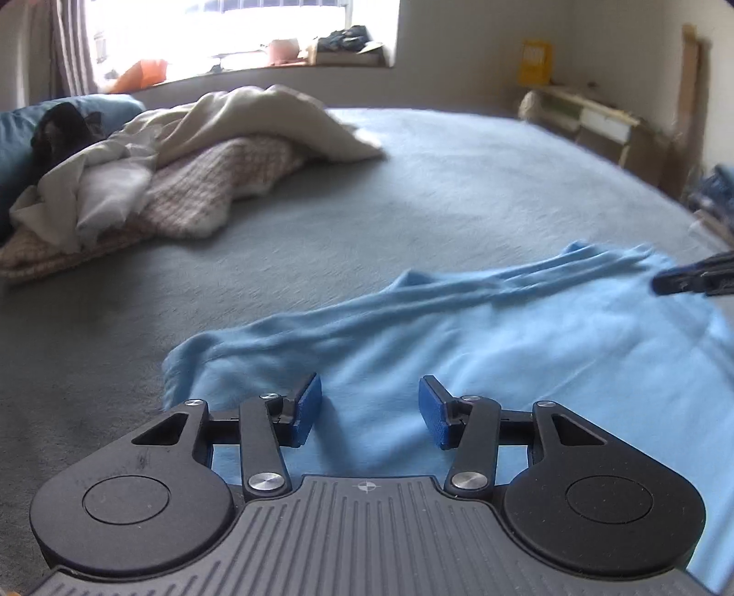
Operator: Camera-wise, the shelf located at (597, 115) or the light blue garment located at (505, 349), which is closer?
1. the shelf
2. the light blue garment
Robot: 2
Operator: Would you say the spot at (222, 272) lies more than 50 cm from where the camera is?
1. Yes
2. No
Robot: 2
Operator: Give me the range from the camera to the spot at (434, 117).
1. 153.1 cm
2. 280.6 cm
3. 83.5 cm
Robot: 3
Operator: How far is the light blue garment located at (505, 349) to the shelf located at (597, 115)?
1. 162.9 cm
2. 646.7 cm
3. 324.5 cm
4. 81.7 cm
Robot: 1
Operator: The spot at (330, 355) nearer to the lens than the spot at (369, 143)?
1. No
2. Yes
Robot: 2
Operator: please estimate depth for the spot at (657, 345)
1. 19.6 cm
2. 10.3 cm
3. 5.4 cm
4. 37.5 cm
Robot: 1
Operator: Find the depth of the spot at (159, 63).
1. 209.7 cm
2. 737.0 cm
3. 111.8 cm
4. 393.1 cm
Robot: 3
